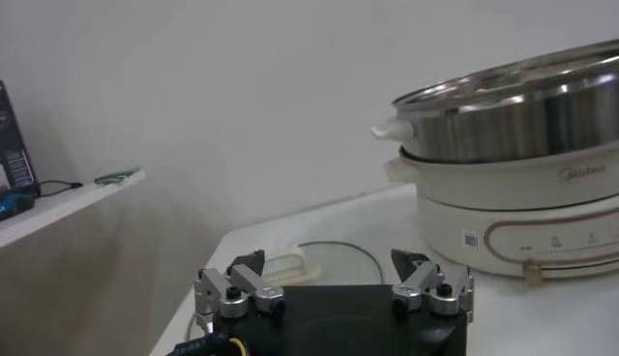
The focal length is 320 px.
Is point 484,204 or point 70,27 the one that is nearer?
point 484,204

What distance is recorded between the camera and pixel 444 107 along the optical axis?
13.20 inches

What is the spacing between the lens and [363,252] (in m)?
0.513

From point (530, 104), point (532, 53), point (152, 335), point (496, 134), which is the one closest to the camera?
point (530, 104)

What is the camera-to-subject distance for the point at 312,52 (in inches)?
27.00

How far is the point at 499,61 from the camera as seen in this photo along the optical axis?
0.680m

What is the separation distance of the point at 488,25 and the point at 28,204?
3.016 feet

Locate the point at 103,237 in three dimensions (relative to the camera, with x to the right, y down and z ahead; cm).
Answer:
(-53.5, 14.4, 80.4)

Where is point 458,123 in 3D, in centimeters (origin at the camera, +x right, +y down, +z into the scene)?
(15.2, -6.0, 32.9)

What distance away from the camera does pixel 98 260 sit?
82.1cm

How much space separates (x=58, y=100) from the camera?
71.6 centimetres

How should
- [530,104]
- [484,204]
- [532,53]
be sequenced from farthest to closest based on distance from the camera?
[532,53]
[484,204]
[530,104]

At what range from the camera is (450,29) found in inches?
26.26

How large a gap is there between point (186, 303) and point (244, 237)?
21.9 cm

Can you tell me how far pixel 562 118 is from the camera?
0.281 metres

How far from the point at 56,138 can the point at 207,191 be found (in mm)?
370

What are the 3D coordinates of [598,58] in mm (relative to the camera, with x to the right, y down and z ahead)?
(385, -165, 425)

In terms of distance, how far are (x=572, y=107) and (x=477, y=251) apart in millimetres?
174

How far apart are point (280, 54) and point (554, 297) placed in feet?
2.048

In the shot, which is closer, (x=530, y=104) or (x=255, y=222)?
(x=530, y=104)

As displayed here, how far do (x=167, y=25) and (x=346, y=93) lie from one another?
0.411m

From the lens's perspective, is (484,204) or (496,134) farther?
(484,204)

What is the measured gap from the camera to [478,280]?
37.9 centimetres
